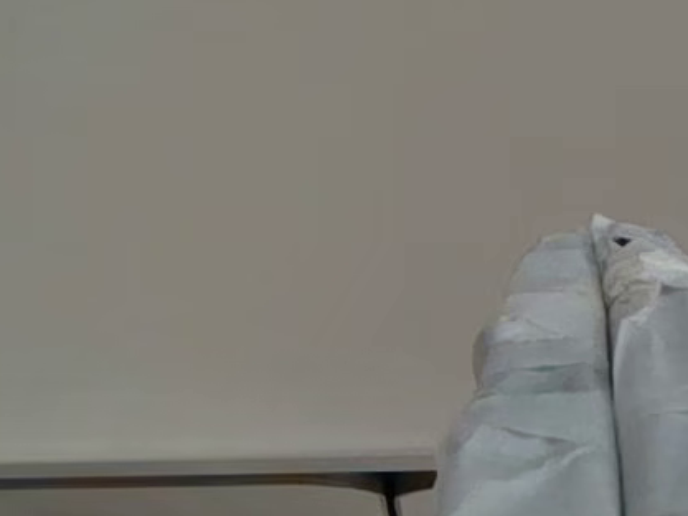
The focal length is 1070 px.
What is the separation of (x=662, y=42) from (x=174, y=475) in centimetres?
13.9

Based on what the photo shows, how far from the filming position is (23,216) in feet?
0.762

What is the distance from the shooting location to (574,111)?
0.748ft

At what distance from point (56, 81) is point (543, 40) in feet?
0.345

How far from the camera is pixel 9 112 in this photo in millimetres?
241

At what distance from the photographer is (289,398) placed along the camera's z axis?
21.4 cm

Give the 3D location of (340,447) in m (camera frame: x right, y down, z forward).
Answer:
(0.000, 0.037, 0.210)

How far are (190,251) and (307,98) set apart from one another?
0.042m

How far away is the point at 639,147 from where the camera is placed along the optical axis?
0.734 feet

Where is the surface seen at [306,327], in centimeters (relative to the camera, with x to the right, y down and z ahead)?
(-0.7, 1.4, 21.8)

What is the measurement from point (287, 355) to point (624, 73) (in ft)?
0.312

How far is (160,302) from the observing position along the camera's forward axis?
8.77 inches

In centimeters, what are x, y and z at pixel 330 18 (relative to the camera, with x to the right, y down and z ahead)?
(-0.2, -5.2, 24.1)

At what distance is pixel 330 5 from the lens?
24.2 centimetres

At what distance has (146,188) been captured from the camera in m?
0.232

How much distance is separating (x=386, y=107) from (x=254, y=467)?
0.265ft

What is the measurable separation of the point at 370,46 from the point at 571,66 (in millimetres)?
44

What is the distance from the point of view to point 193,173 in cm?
23.2
